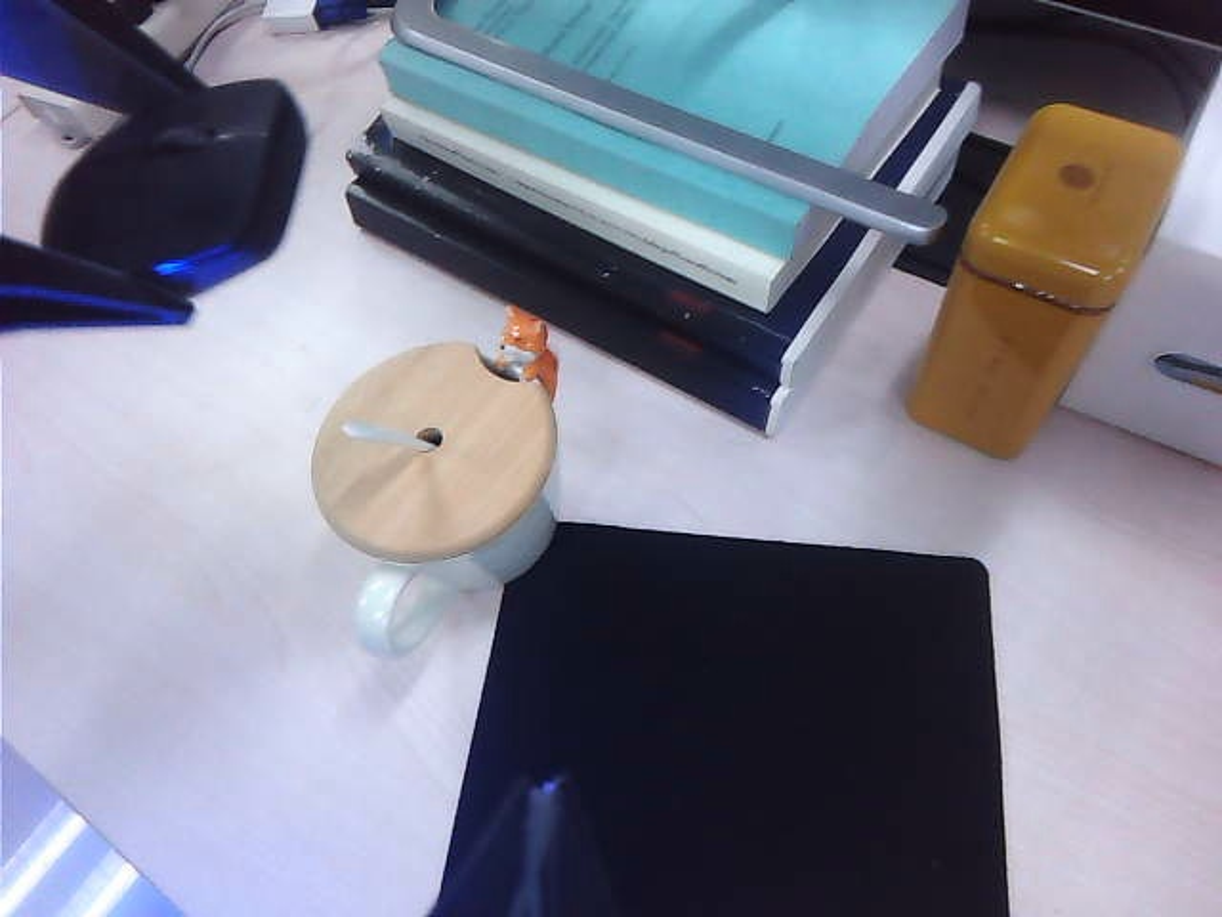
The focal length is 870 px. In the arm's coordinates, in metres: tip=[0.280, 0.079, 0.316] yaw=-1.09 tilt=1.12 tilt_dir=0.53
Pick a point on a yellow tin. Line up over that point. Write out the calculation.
Yellow tin: pixel (1041, 277)
Going straight down, the gripper lands: below the image
Gap right in the image ≈ 0.146 m
Gap up in the image ≈ 0.216 m
Image right, in the arm's axes = (cos(yaw), sin(yaw)) = (cos(-1.09), sin(-1.09)) = (0.462, -0.887)
Image up, in the arm's axes = (-sin(yaw), cos(yaw)) = (0.887, 0.462)
Move = gap right × image right + gap up × image up = 0.146 × (0.462, -0.887) + 0.216 × (0.887, 0.462) = (0.259, -0.030) m
New position = tip + move = (0.280, 0.079) + (0.259, -0.030) = (0.539, 0.049) m
Length of the move = √(0.259² + (-0.030)²) = 0.261 m
Lined up to begin with (within 0.02 m)? 0.261 ≥ 0.02, so no
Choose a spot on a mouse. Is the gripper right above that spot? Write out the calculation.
Mouse: pixel (188, 176)
Going straight down, the gripper lands: below the image
Gap right in the image ≈ -0.108 m
Gap up in the image ≈ 0.154 m
Image right, in the arm's axes = (cos(yaw), sin(yaw)) = (cos(-1.09), sin(-1.09)) = (0.462, -0.887)
Image up, in the arm's axes = (-sin(yaw), cos(yaw)) = (0.887, 0.462)
Move = gap right × image right + gap up × image up = -0.108 × (0.462, -0.887) + 0.154 × (0.887, 0.462) = (0.087, 0.167) m
New position = tip + move = (0.280, 0.079) + (0.087, 0.167) = (0.367, 0.246) m
Length of the move = √(0.087² + 0.167²) = 0.188 m
Lined up (within 0.02 m)? 0.188 ≥ 0.02, so no
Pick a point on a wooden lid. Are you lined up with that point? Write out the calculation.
Wooden lid: pixel (436, 449)
Going straight down, the gripper lands: below the image
Gap right in the image ≈ -0.093 m
Gap up in the image ≈ 0.177 m
Image right, in the arm's axes = (cos(yaw), sin(yaw)) = (cos(-1.09), sin(-1.09)) = (0.462, -0.887)
Image up, in the arm's axes = (-sin(yaw), cos(yaw)) = (0.887, 0.462)
Move = gap right × image right + gap up × image up = -0.093 × (0.462, -0.887) + 0.177 × (0.887, 0.462) = (0.114, 0.164) m
New position = tip + move = (0.280, 0.079) + (0.114, 0.164) = (0.394, 0.243) m
Length of the move = √(0.114² + 0.164²) = 0.200 m
Lined up (within 0.02 m)? 0.200 ≥ 0.02, so no
